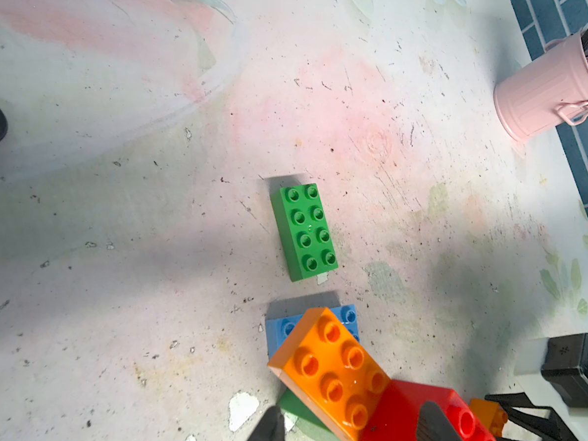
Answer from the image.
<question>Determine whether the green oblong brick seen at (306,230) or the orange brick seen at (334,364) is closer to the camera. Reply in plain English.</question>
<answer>Should be the orange brick.</answer>
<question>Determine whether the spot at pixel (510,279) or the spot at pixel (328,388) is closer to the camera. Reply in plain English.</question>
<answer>Should be the spot at pixel (328,388).</answer>
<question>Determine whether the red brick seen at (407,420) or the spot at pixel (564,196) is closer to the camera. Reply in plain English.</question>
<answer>Should be the red brick seen at (407,420).</answer>
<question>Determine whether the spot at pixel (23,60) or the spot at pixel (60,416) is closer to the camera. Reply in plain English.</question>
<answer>Should be the spot at pixel (60,416).</answer>
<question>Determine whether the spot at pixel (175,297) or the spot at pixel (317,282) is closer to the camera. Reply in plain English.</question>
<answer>Should be the spot at pixel (175,297).</answer>
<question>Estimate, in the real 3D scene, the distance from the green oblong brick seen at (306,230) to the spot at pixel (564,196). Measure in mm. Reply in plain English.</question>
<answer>That's roughly 501 millimetres.</answer>
